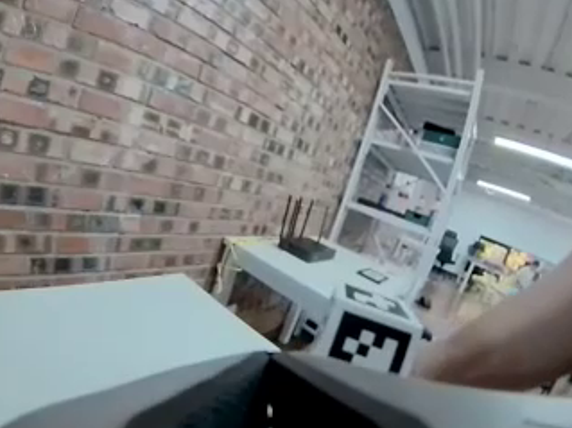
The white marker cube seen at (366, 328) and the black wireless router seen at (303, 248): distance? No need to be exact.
95 centimeters
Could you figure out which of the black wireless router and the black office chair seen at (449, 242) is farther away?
The black office chair
